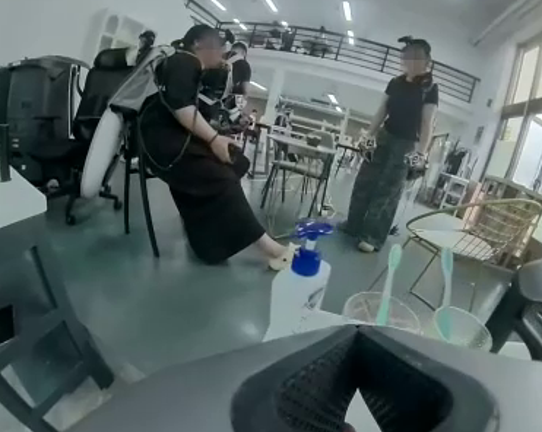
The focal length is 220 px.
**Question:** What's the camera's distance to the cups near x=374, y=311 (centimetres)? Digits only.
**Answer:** 24.1

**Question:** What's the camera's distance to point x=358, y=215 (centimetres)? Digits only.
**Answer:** 167.1

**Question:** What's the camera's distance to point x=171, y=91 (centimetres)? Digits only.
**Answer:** 95.5

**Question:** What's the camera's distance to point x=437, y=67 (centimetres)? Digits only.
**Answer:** 385.9

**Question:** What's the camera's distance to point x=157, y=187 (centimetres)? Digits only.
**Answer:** 216.1

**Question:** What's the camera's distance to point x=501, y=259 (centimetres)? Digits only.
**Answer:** 135.5

